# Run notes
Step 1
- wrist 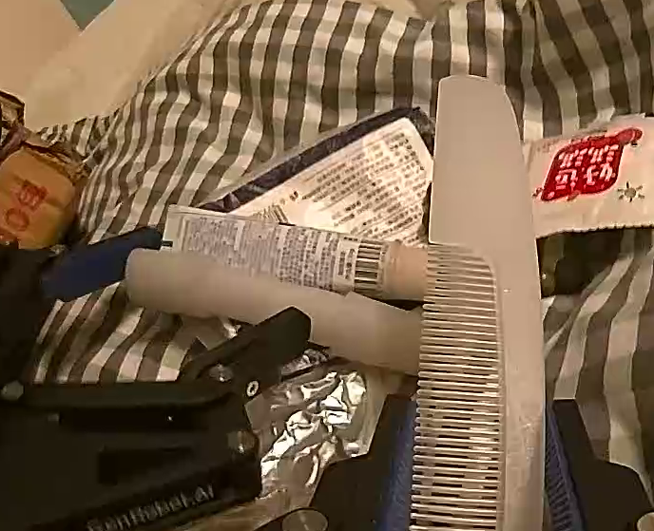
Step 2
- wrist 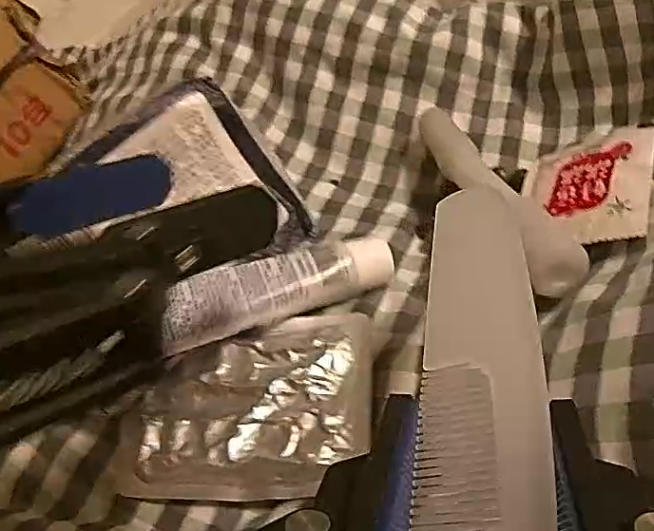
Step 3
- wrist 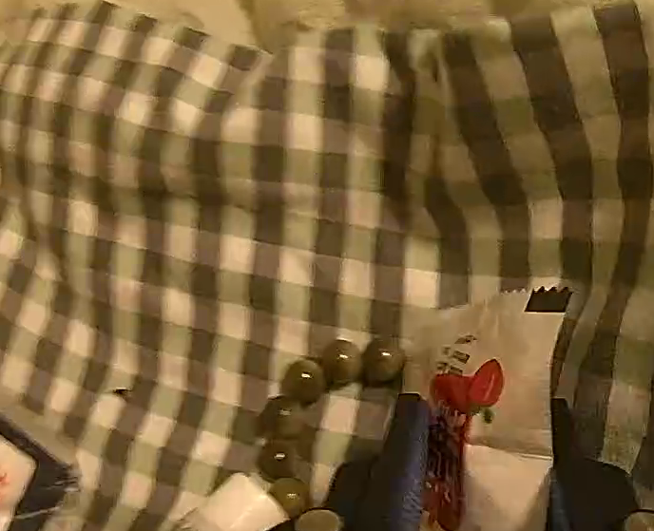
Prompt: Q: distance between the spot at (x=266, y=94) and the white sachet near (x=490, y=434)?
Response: 4.4 inches

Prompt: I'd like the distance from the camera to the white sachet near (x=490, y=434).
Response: 4.0 inches

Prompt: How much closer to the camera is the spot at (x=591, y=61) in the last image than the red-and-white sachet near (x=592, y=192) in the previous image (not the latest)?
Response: 3.8 inches

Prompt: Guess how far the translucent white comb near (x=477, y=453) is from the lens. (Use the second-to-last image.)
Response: 4.2 inches

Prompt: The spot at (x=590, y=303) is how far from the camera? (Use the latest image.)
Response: 4.8 inches

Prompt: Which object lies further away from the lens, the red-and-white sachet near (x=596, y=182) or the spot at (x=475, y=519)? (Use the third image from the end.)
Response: the red-and-white sachet near (x=596, y=182)

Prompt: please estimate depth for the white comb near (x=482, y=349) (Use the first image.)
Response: 4.9 inches

